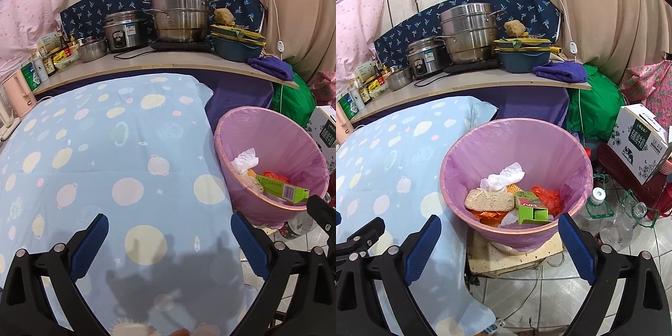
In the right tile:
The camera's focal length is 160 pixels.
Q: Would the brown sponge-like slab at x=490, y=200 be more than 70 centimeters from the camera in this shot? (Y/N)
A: N
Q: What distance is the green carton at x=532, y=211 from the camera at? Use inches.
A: 7.7 inches
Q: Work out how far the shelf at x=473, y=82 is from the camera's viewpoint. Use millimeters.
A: 533 millimeters
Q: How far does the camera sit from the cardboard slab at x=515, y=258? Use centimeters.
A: 37.3 centimeters
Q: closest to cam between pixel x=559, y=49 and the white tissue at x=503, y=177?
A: The white tissue at x=503, y=177
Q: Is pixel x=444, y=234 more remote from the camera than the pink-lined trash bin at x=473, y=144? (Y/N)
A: N
